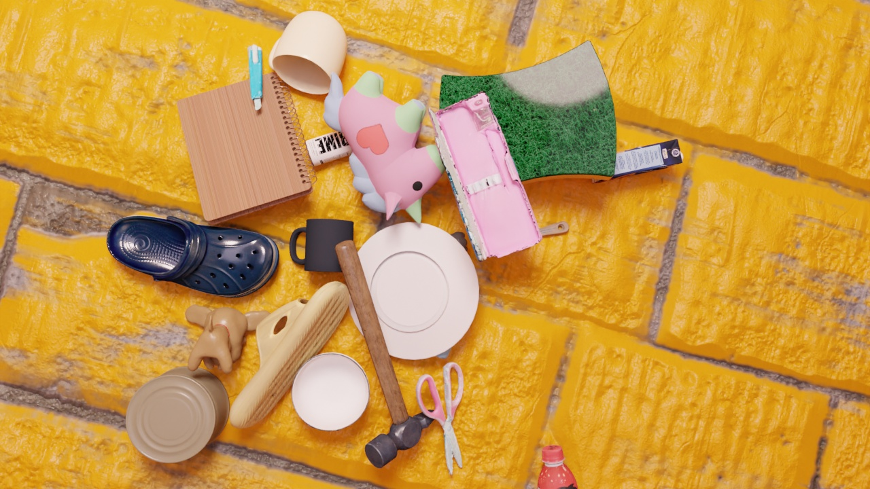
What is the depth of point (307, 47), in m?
0.895
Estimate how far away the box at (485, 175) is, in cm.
85.7
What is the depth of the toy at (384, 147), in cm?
90.8
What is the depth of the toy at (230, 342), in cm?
91.1
